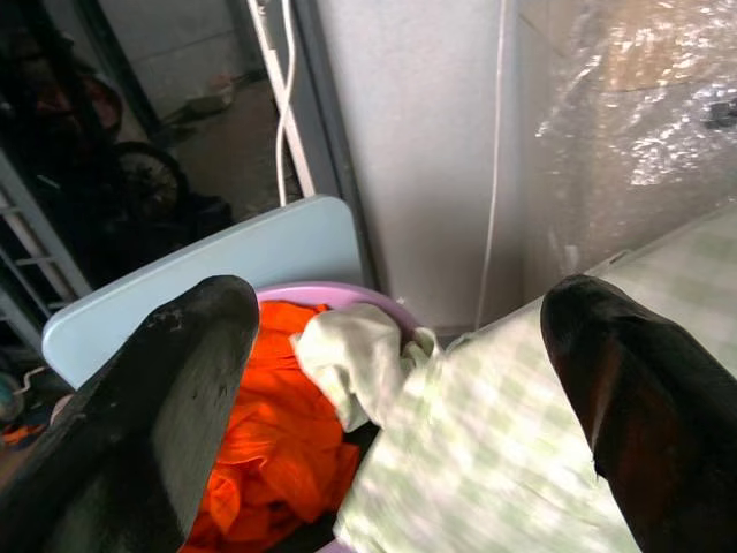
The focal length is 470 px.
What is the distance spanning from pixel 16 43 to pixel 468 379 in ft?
4.139

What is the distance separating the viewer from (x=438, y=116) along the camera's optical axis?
2.961 ft

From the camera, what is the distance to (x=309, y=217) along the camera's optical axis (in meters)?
0.617

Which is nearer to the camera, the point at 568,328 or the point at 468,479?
the point at 568,328

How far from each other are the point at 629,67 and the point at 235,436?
41.4 centimetres

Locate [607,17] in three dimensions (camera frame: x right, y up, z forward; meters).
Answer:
(0.158, 0.173, 0.313)

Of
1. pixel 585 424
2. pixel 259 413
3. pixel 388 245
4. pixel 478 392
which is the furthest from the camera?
pixel 388 245

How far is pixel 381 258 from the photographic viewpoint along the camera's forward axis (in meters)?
1.075

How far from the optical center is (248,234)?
0.584m

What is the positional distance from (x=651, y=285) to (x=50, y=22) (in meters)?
1.343

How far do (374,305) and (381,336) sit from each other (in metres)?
0.058

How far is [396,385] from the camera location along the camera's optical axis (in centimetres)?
38.6

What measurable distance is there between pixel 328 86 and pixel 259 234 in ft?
1.419

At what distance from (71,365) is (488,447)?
1.527 ft

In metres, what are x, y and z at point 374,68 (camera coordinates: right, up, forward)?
(0.004, 0.386, 0.870)

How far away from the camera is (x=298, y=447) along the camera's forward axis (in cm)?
40.5

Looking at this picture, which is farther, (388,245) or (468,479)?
(388,245)

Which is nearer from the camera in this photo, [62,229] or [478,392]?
[478,392]

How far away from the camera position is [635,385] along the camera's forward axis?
0.070 m

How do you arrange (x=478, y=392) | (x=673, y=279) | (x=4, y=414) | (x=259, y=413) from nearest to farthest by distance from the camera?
(x=673, y=279) < (x=478, y=392) < (x=259, y=413) < (x=4, y=414)

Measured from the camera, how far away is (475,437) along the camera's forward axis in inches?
11.00

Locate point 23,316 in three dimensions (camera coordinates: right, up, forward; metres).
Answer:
(-0.864, -0.103, 1.145)

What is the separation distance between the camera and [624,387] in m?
0.073
